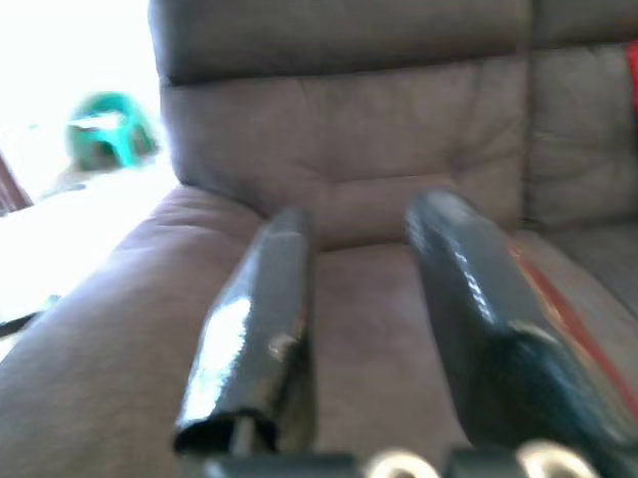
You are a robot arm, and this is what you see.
[request] The point at (632, 42) is how far from the point at (434, 130)?
[a] 16.3 in
[b] 23.8 in
[c] 34.6 in
[reply] a
[request] What's the camera depth reading for the point at (377, 405)?
[a] 5.0 in
[b] 17.7 in
[c] 9.4 in
[d] 2.6 in
[reply] b
[request] How far away from the viewer does the point at (434, 130) sit?
[a] 64.1 in
[b] 30.4 in
[reply] b
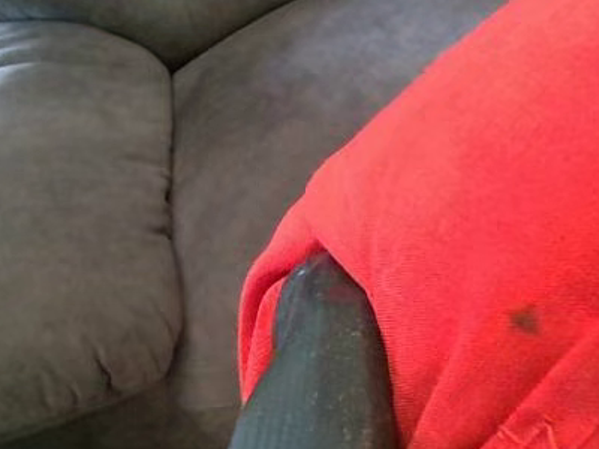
[request] The point at (38, 66) is how far from the point at (78, 330)?
[a] 10.4 in
[b] 16.0 in
[reply] b
[request] What's the camera depth reading for the point at (78, 330)?
[a] 34.0 in
[b] 135.4 in
[c] 17.0 in
[d] 67.8 in
[reply] c
[request] How far away from the viewer does the point at (511, 189) sit?
[a] 4.6 in
[b] 2.4 in
[reply] b
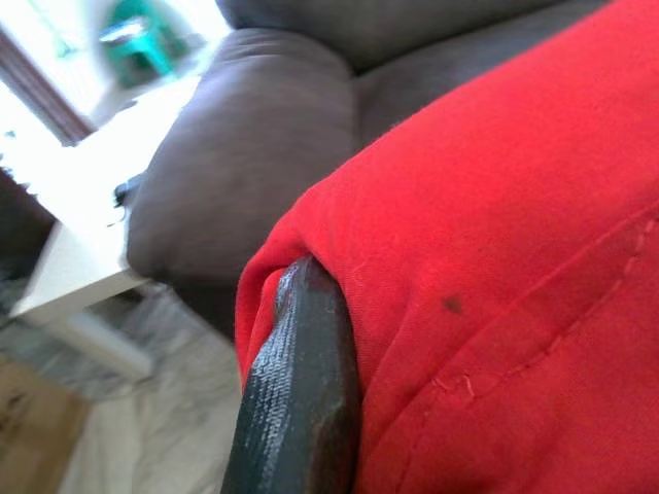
[request] The point at (551, 128) is how far from the point at (483, 176)?
[reply] 0.5 in
[request] What's the camera depth reading for the point at (551, 128)?
[a] 2.4 in
[b] 1.4 in
[reply] a
[request] How far away from the viewer does the point at (408, 49) sit?
[a] 16.1 in
[b] 33.1 in
[reply] b
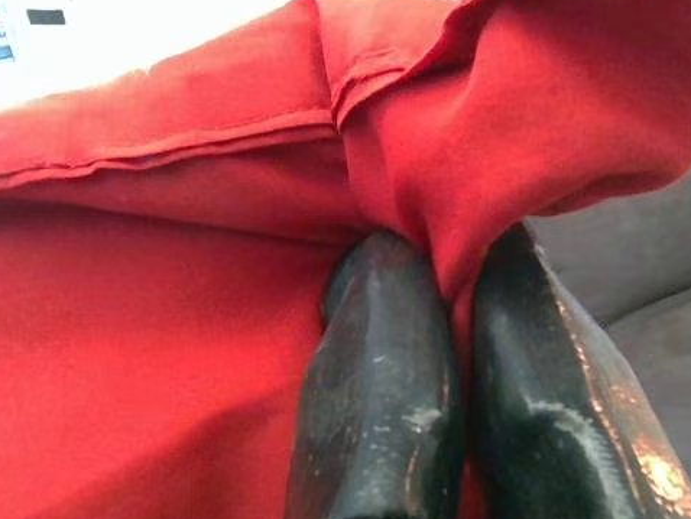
[request] The point at (87, 206) is how far from the point at (223, 57)?
[a] 1.3 in
[b] 0.7 in
[reply] a
[request] What's the camera depth reading for the point at (123, 138)?
[a] 6.1 in
[b] 3.7 in
[reply] b
[request] How far away from the viewer does the point at (223, 57) sit?
[a] 10.6 in
[b] 5.2 in
[c] 3.7 in
[d] 7.4 in
[reply] c
